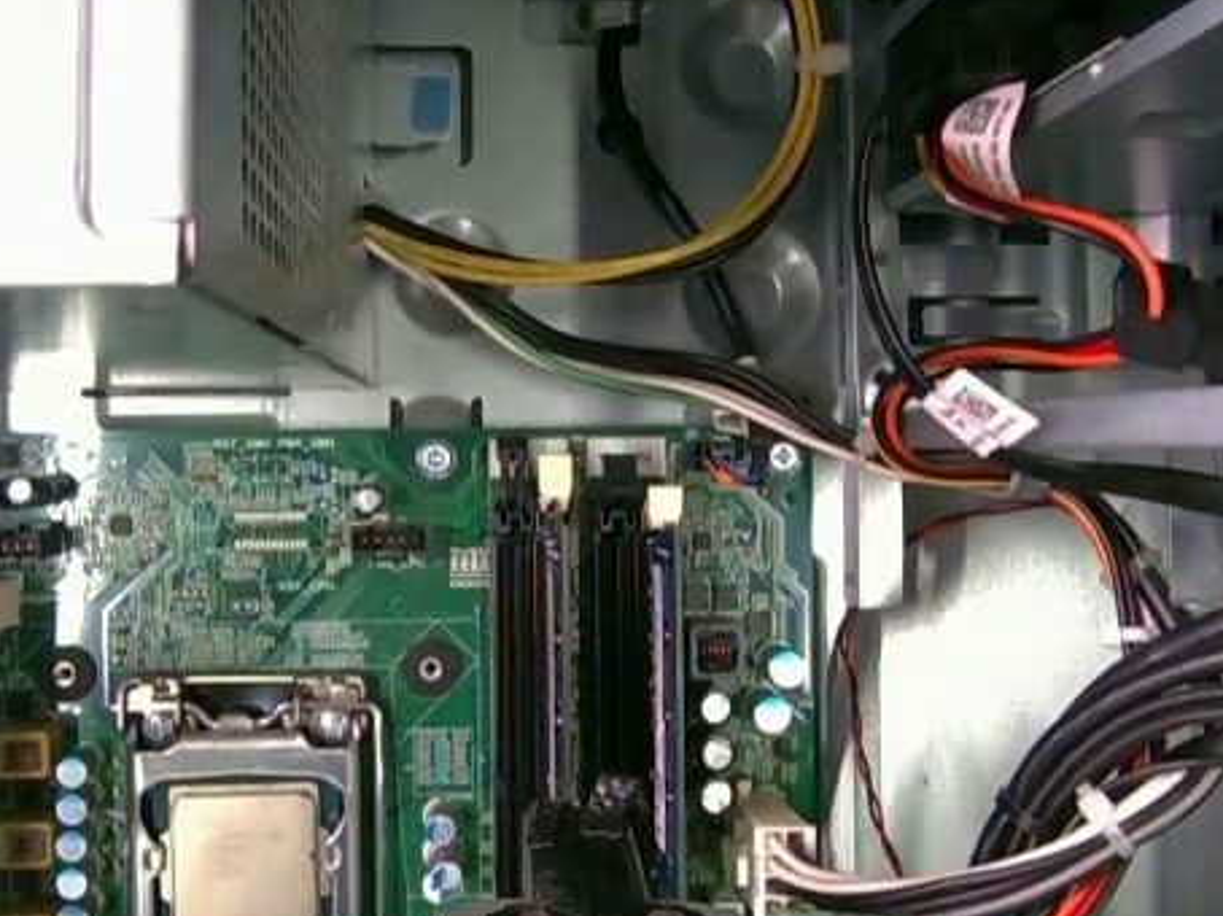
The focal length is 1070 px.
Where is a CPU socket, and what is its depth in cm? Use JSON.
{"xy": [254, 809], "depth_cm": 21.4}
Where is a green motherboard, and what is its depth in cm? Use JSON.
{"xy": [39, 726], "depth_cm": 21.5}
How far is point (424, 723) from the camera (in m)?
0.22
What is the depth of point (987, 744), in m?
0.24
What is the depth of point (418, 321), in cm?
23.2
